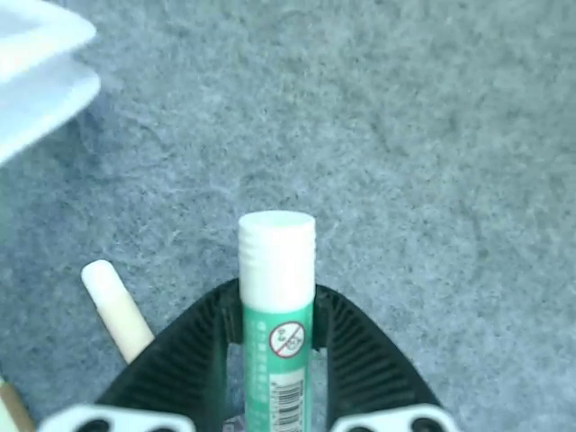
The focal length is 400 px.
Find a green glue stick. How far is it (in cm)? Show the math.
Pixel: (276, 256)
Opposite edges: (244, 321), (311, 321)
Size in pixels = 311 - 244 = 67 px
Physical size ~ 1.9 cm
Distance = focal length * physical size / size in pixels = 400 * 1.9 / 67 = 11.3 cm
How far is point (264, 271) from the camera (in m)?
0.112
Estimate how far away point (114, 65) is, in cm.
15.3
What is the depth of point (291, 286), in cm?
11.3
